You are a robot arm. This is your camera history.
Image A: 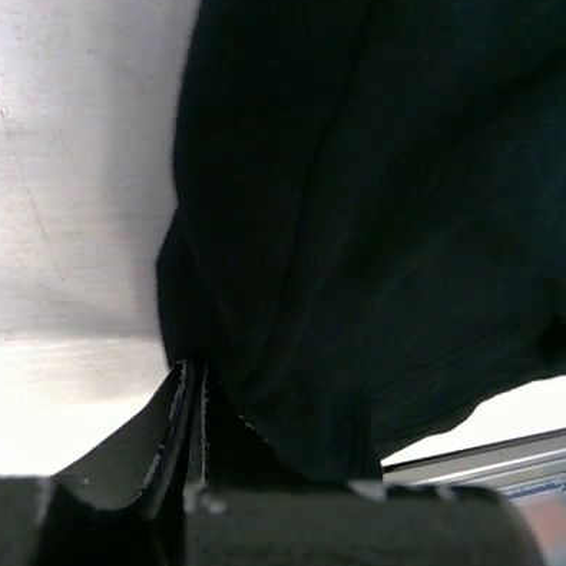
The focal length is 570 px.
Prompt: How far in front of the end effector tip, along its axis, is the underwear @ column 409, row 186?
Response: 2.5 cm

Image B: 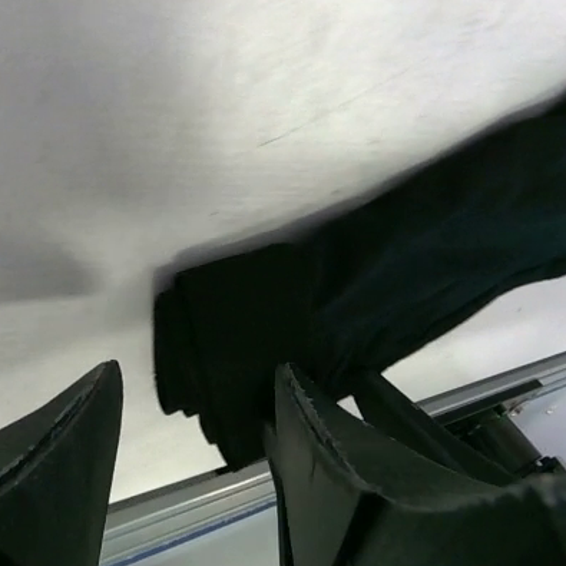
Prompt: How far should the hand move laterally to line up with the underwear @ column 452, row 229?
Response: 8.6 cm right

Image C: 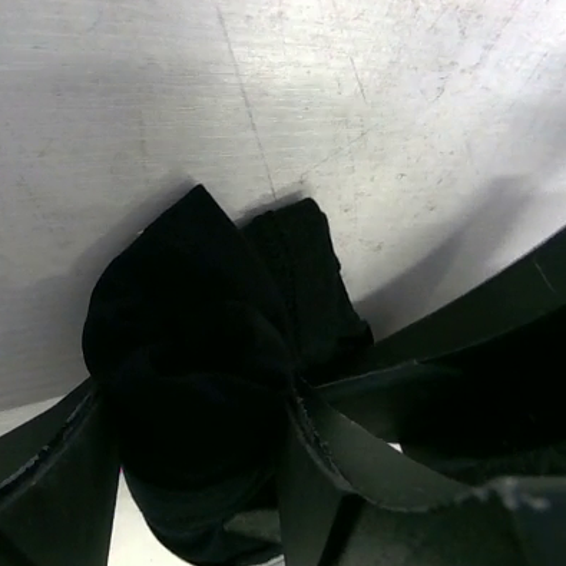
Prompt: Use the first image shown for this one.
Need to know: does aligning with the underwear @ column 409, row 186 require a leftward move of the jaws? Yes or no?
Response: no

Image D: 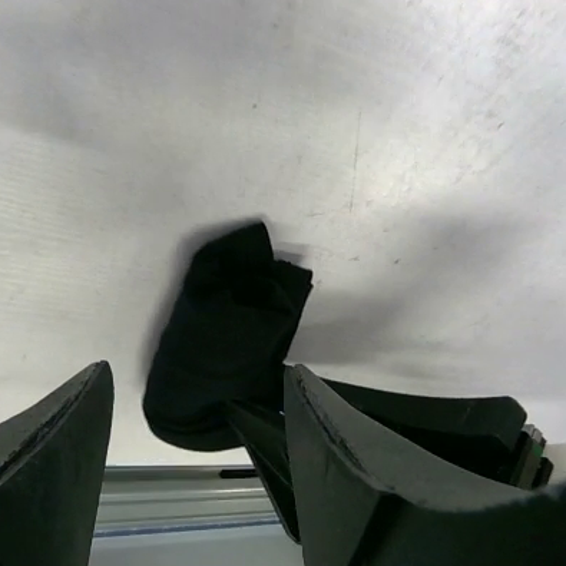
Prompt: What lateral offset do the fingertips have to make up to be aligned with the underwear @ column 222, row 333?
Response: 0.6 cm right

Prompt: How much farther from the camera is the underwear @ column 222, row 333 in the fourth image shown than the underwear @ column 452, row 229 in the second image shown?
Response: 3.8 cm

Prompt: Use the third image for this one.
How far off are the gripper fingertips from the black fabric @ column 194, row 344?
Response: 2.3 cm

